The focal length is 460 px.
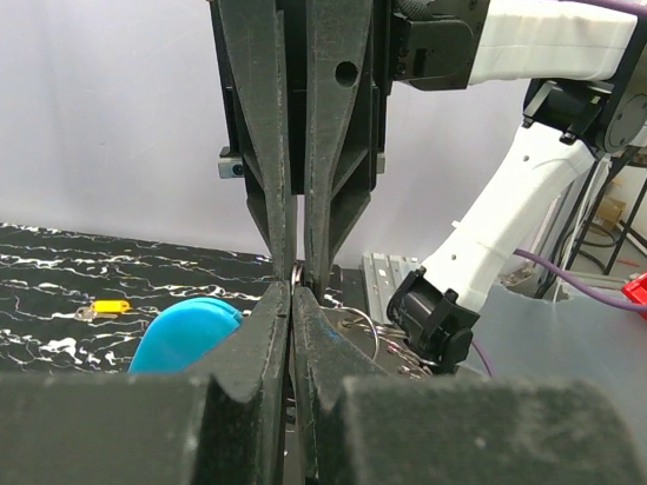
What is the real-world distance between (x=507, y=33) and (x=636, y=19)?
149 millimetres

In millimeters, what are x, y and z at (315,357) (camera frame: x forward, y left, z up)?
(86, 2, -21)

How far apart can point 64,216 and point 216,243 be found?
0.271 meters

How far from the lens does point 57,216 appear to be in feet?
2.549

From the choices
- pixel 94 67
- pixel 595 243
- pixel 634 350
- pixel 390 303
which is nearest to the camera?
pixel 390 303

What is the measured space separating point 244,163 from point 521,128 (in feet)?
1.190

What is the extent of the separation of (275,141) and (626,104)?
0.387 meters

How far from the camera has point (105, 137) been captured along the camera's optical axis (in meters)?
0.701

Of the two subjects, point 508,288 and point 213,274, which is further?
point 508,288

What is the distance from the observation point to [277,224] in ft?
0.508

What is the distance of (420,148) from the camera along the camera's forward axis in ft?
2.373

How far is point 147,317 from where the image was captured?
1.982ft

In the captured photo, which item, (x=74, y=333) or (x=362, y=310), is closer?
(x=74, y=333)

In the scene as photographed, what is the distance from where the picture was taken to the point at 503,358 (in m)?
0.650

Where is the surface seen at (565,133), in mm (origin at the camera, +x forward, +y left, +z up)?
(442, -226, 102)

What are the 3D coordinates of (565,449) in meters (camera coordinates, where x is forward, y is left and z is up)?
(0.032, -0.016, -0.014)

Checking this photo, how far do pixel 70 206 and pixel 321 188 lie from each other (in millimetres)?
751

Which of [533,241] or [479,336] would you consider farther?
[533,241]

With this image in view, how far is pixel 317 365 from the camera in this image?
3.19 inches

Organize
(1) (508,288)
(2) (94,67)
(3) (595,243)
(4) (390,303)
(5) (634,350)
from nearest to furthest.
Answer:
(4) (390,303), (2) (94,67), (5) (634,350), (1) (508,288), (3) (595,243)

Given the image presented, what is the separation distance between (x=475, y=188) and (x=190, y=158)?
1.505 feet

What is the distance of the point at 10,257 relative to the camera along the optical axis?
0.667 metres

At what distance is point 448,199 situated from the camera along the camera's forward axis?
76.9cm
